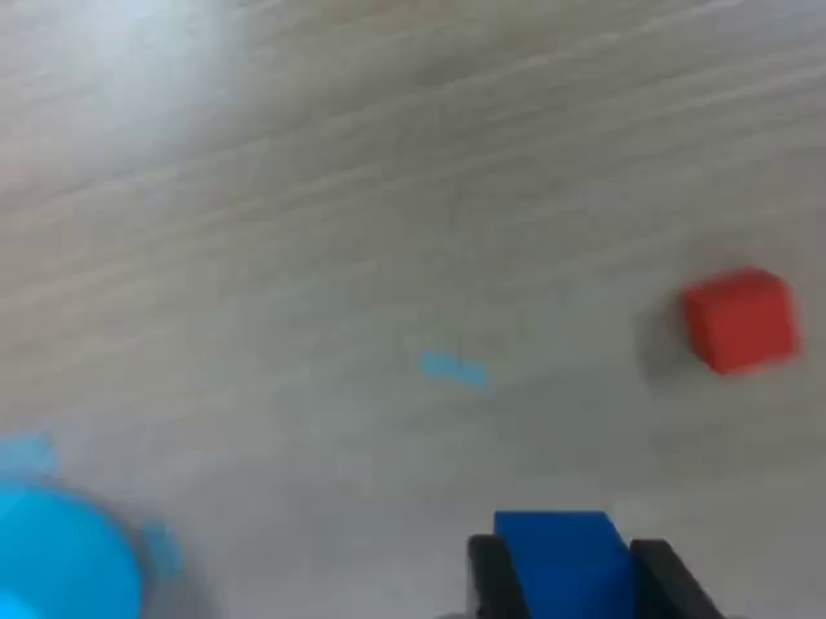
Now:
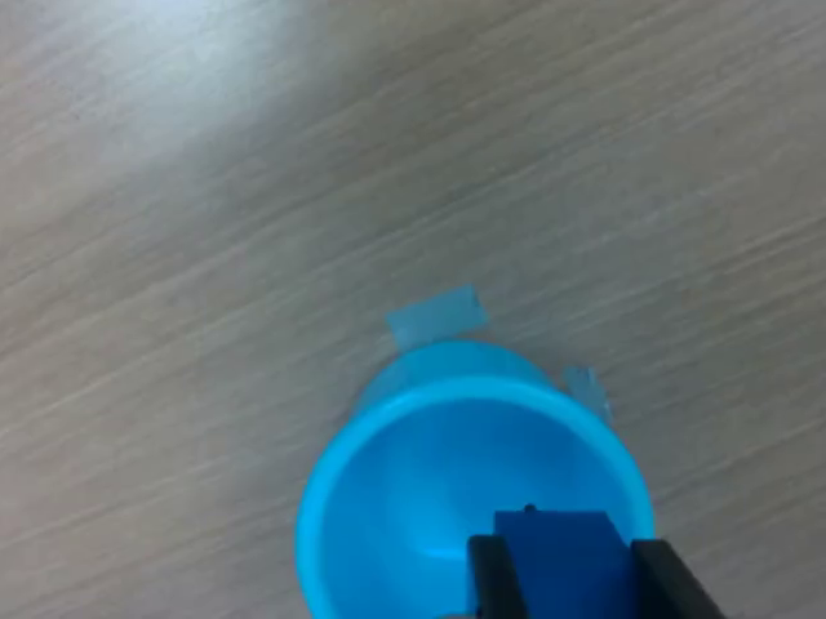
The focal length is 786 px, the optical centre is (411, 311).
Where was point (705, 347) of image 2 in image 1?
[277, 528]
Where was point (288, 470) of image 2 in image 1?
out of view
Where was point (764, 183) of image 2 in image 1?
[339, 382]
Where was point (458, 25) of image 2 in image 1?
[28, 186]
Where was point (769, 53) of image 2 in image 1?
[347, 261]
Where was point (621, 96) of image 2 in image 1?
[198, 279]
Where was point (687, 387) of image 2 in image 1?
[258, 563]
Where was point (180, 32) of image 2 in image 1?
out of view
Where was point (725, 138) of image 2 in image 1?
[302, 334]
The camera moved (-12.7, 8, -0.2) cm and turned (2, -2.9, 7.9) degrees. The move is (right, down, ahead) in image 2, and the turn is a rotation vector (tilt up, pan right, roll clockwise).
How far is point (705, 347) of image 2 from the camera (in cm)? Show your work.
Same point in image 1: (277, 528)
Lens distortion: small
With the camera's turn undone = (277, 528) rotated by (-2, 2.9, -7.9) degrees = (349, 570)
Disparity in x = 349 - 705 = -356 px
Pixels from centre = 349 - 411 = -62 px
Depth = (focal length * move right - pixels from centre * move ahead) / disparity = (786 * (-12.7) - (-62) * (-0.2)) / (-356) = (-9982.2 - 12.4) / (-356) = -9994.6 / (-356) = 28.1 cm
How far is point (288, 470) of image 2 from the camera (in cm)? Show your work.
Same point in image 1: out of view, so can't triangulate
Depth by eye ≈ 29.4 cm
